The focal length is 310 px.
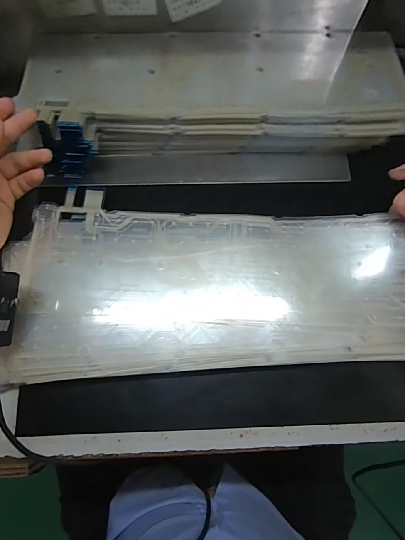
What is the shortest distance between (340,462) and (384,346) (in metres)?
0.333

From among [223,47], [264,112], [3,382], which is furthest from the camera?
[223,47]

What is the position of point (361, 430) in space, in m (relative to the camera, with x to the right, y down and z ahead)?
(0.160, 0.166, 0.298)

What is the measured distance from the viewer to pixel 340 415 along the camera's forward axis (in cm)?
30.1

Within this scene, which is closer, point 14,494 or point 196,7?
point 196,7

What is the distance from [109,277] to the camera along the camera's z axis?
324 mm

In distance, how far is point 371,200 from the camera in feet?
1.403

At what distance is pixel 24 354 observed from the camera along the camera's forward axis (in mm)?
292

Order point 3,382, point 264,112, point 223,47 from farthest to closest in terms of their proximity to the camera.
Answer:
point 223,47
point 264,112
point 3,382

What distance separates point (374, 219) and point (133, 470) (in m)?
0.501

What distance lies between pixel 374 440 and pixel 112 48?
20.97 inches

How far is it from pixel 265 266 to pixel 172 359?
0.141 metres

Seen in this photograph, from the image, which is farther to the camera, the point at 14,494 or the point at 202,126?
the point at 14,494

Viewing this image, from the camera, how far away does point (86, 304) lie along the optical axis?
311 millimetres

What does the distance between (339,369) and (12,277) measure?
1.094 feet

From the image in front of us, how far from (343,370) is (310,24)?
0.403m

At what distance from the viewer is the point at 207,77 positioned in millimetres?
378

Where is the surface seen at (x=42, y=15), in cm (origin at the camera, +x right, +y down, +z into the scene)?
(-18.5, -28.6, 38.2)

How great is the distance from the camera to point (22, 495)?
1.462ft

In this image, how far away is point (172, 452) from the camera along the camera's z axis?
28.5cm

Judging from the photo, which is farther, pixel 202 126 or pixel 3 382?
pixel 202 126

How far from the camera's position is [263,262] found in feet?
1.104

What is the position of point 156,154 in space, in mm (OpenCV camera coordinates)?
(-60, -141, 408)
